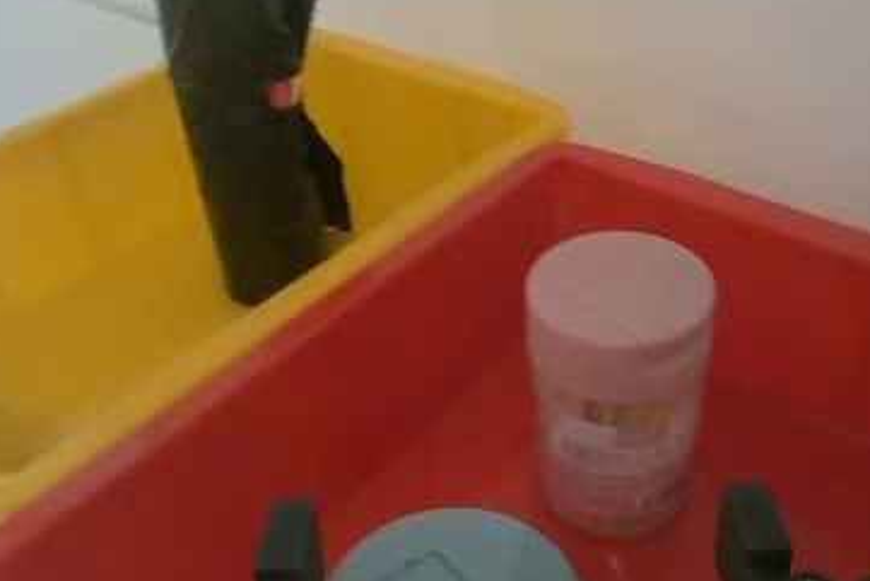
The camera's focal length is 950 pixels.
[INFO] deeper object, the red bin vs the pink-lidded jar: the red bin
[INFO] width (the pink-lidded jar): 4.5 cm
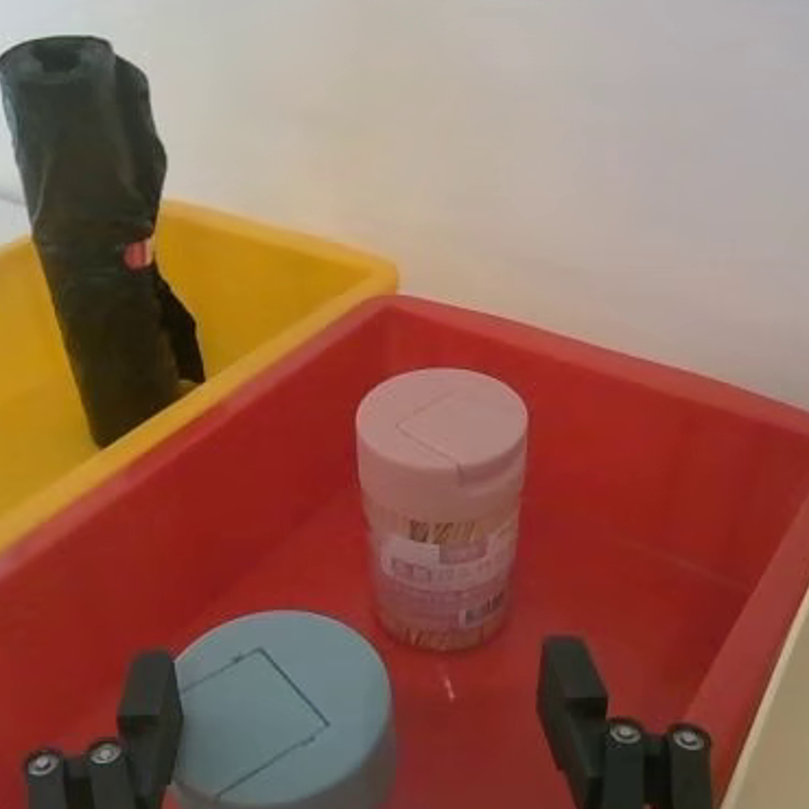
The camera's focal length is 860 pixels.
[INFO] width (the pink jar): 4.5 cm
